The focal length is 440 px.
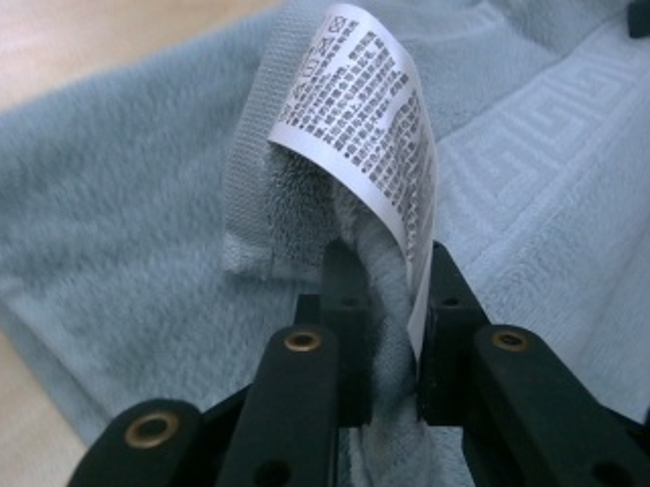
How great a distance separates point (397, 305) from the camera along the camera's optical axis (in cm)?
8.6

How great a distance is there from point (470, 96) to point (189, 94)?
0.126 metres

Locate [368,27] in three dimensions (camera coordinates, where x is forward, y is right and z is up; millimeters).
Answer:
(86, 9, 42)

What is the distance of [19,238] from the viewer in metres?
0.111

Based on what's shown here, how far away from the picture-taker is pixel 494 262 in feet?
0.503

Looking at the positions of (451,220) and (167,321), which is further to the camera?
(451,220)

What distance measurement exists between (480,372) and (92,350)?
0.087 meters

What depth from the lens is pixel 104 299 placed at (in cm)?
11.2

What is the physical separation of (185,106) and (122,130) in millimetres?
24

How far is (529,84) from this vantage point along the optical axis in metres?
0.217

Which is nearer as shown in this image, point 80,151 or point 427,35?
point 80,151

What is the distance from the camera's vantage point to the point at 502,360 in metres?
0.066

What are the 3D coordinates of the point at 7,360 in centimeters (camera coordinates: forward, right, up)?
(11.3, -8.0, -2.9)

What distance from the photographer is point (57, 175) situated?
0.121m

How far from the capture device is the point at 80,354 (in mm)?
103

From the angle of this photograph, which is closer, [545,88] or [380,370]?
[380,370]

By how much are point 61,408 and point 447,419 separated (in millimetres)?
84

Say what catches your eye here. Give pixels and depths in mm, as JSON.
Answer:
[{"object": "white care label", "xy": [370, 122], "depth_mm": 83}]
